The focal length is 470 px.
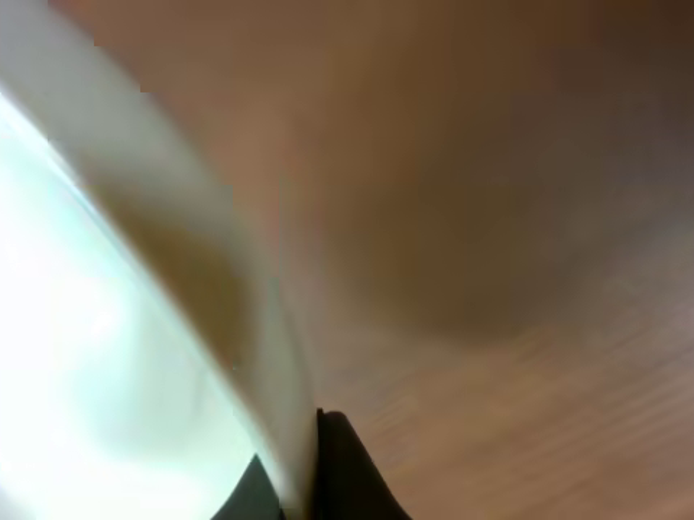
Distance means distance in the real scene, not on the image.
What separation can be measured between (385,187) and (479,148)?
5.4 centimetres

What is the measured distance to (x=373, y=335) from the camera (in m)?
0.28

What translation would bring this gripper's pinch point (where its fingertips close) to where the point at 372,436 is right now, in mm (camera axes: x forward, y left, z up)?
(188, -20, -72)

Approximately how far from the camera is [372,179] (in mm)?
269

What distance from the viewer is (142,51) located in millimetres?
293

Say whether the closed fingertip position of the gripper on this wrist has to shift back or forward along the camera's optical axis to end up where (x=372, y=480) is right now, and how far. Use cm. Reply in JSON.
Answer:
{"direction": "back", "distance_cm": 3.1}

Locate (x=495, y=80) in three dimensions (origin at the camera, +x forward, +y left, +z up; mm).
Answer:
(249, -77, 94)

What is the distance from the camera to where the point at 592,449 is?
25.6cm

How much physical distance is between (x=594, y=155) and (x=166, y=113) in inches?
9.82

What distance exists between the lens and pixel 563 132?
24.5 cm

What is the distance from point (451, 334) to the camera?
0.875 feet

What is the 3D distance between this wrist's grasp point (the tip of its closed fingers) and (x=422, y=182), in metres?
0.19

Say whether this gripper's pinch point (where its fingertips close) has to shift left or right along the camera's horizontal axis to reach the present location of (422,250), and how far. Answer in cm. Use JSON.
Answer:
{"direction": "right", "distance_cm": 4.8}

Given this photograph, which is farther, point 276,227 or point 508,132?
point 276,227

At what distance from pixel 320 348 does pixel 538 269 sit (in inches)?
5.17

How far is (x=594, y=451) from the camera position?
25.6 centimetres

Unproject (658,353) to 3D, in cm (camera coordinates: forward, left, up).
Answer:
(24.5, -15.7, -4.7)

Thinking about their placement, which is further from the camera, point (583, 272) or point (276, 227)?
point (276, 227)

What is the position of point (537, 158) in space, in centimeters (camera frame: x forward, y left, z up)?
(24.8, -9.8, 5.3)

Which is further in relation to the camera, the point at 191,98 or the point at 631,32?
the point at 191,98

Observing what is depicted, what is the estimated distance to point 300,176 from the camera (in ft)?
0.91

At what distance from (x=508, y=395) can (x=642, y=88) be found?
0.558 ft

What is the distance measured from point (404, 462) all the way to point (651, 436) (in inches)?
5.13

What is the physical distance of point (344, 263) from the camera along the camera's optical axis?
0.908 feet

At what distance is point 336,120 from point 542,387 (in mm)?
187
